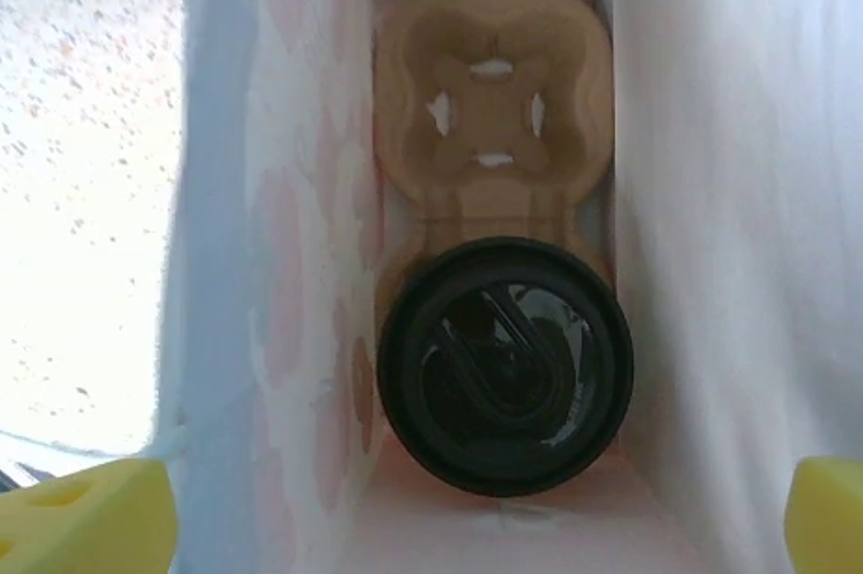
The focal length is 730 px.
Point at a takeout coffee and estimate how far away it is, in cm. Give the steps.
Location: (504, 366)
Endpoints: (505, 239), (505, 496)
Apparent size = 496 - 239 = 257 px
Physical size ~ 8.6 cm
Depth = focal length * physical size / apparent size = 730 * 8.6 / 257 = 24.4 cm
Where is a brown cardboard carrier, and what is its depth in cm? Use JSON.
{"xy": [494, 105], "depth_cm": 36.5}
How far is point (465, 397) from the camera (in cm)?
24.3
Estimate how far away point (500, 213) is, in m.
0.325
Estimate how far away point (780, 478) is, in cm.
16.2
